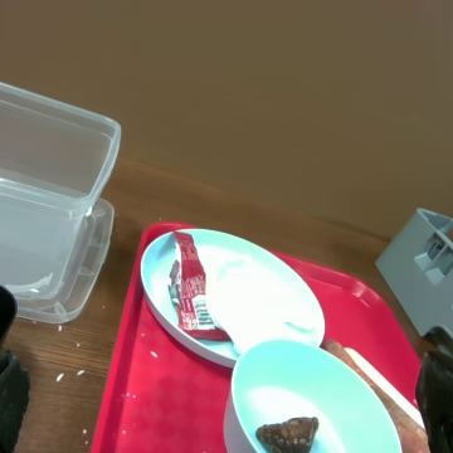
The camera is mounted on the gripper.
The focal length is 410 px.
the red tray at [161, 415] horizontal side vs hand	left
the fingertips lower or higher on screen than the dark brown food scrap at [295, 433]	higher
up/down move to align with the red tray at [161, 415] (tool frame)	16.2 centimetres down
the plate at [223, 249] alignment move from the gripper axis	0.2 centimetres right / 15.2 centimetres down
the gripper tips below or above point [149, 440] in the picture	above
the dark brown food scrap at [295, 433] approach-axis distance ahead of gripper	11.6 centimetres
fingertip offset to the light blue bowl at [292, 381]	5.5 centimetres right / 17.2 centimetres down / 15.9 centimetres forward
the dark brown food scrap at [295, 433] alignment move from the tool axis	5.0 centimetres right / 17.5 centimetres down
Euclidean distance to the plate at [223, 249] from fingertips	36.4 centimetres
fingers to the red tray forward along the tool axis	12.0 centimetres
